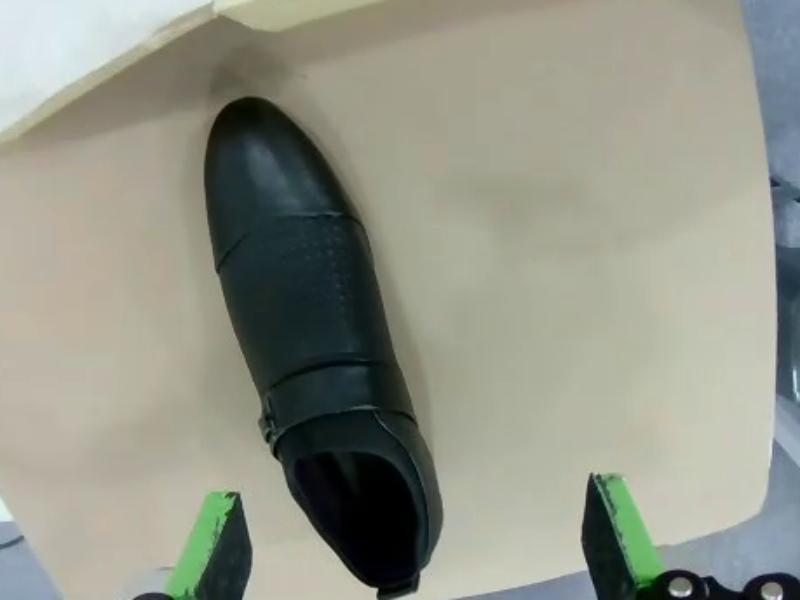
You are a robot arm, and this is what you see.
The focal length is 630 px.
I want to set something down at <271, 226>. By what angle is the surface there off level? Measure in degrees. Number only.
17

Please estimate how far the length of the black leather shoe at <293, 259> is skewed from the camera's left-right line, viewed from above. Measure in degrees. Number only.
73

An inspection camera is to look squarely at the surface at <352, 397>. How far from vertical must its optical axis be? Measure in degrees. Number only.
45

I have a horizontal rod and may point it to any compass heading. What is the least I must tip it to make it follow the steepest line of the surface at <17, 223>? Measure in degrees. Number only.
0

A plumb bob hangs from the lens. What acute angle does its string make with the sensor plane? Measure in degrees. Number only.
71

